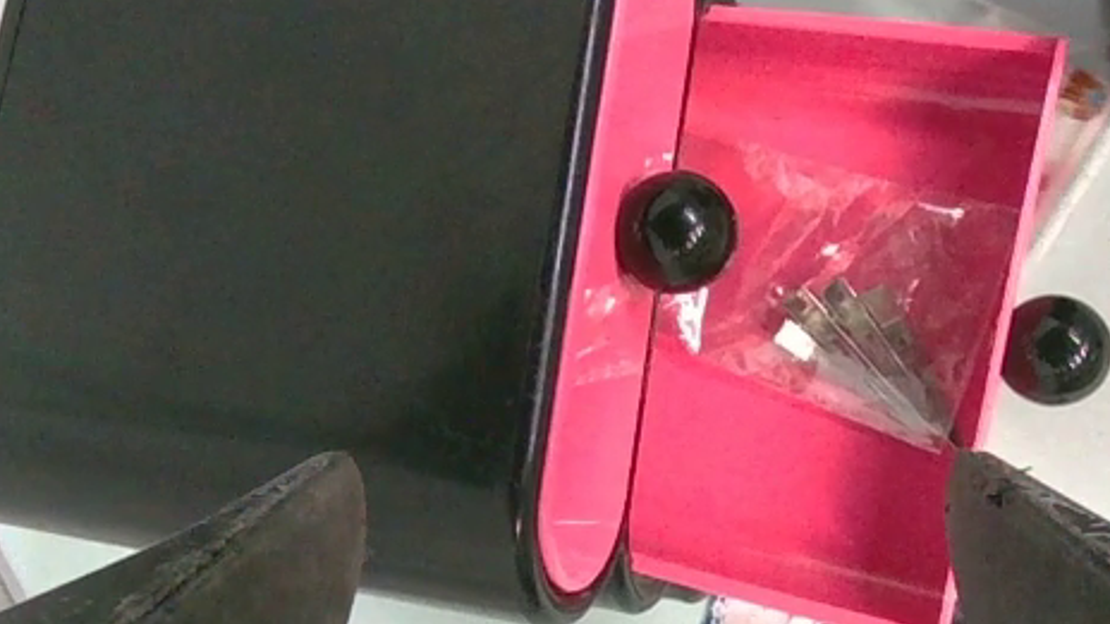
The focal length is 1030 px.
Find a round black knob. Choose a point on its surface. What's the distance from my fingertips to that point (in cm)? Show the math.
Where the fingertips would meet: at (652, 473), depth ≈ 14.9 cm
Round black knob: at (675, 228), depth ≈ 24.9 cm
Forward = object depth - fingertip depth = 24.9 - 14.9 = 10.0 cm
Right of the fingertips ≈ 0.5 cm
Down from the fingertips ≈ -4.7 cm
Distance = √(forward² + right² + down²) = √(10.0² + 0.5² + (-4.7)²) = 11.1 cm
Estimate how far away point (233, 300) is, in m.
0.255
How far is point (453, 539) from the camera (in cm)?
23.1
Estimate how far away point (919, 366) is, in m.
0.306
